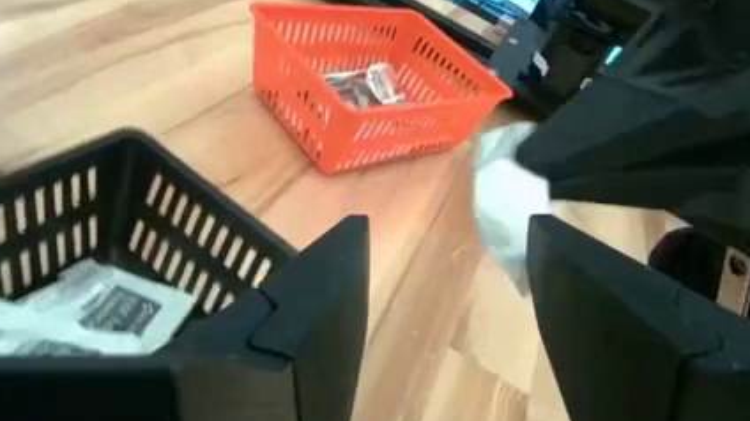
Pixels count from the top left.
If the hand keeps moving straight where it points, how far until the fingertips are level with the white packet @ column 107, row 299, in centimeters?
8.6 centimeters.
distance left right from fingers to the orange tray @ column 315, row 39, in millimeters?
Left by 71 millimeters.
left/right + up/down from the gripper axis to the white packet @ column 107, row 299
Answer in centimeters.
Left by 12.1 centimeters and down by 7.3 centimeters.
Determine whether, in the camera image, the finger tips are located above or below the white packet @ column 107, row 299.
Above.
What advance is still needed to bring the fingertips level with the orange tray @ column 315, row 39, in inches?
12.2 inches.
